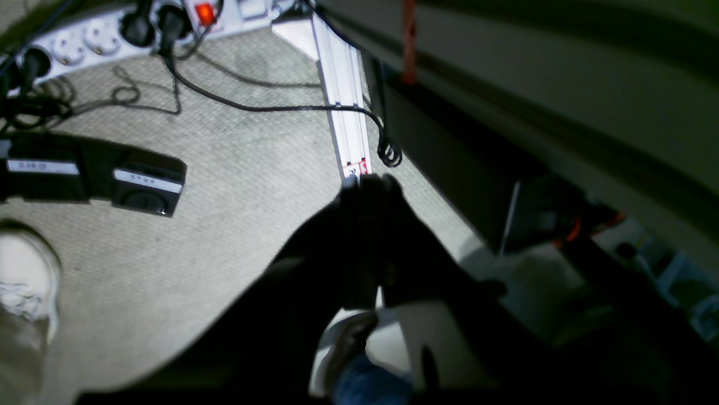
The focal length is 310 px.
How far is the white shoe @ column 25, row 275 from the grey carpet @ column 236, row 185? approx. 16.7 inches
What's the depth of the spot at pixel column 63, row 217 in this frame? approx. 21.9 inches
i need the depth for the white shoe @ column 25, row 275 approx. 22.2 inches
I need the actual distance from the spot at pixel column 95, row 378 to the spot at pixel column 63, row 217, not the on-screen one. approx. 22.2 inches
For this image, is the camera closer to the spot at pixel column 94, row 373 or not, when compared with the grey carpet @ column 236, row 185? nope
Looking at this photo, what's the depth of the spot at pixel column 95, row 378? approx. 32.7 inches
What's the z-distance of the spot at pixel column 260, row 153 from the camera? approx. 23.3 inches
